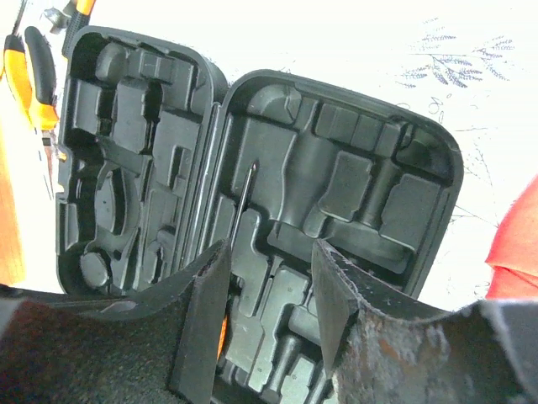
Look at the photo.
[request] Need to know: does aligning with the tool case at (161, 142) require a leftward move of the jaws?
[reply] Yep.
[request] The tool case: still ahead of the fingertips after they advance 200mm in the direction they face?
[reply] Nope.
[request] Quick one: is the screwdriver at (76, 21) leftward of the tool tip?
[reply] Yep.
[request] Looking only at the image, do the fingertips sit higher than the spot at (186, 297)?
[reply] Yep.
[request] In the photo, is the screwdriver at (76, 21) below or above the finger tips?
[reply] Above.
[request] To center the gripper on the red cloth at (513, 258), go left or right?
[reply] right
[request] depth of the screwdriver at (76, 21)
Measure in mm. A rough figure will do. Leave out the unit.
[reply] 285
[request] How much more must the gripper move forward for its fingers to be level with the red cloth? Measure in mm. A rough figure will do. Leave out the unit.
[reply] 7
